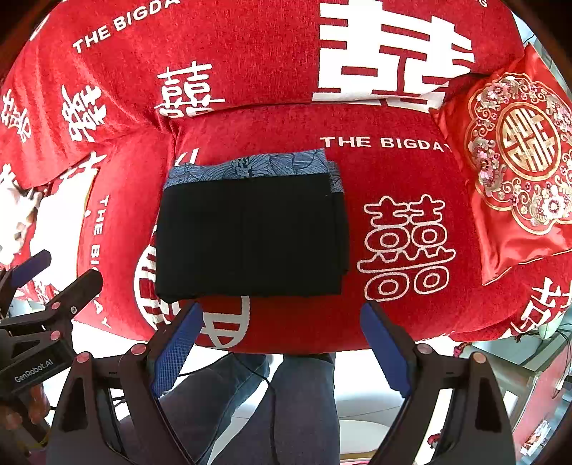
<question>Find which of pixel (354, 392) and the red sofa seen at (334, 325) lies farther from the camera.</question>
<answer>Pixel (354, 392)</answer>
<question>Give the depth of pixel (117, 249) relative to the camera. Measure in centimeters.</question>
<answer>About 39.0 cm</answer>
<question>Pixel (248, 211) — depth? Measure in centimeters.</question>
<answer>About 28.6 cm</answer>
<question>Give me the depth of the blue patterned cloth seen at (257, 166). Measure in centimeters.</question>
<answer>About 29.8 cm</answer>
<question>i need the depth for the pants seen at (250, 236)
Measure in centimeters.</question>
<answer>About 28.2 cm</answer>
<question>Do you think pixel (104, 213) or pixel (309, 282) is closer to the camera?</question>
<answer>Pixel (309, 282)</answer>
<question>Distance, the pants seen at (250, 236) to the blue patterned cloth seen at (257, 166)? Measure in centimeters.</question>
<answer>About 10.1 cm</answer>
